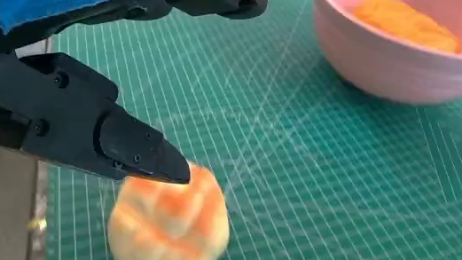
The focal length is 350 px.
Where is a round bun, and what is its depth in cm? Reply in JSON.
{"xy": [168, 225], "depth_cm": 19.6}
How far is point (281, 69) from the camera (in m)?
0.380
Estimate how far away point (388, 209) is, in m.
0.262
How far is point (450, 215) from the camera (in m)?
0.263
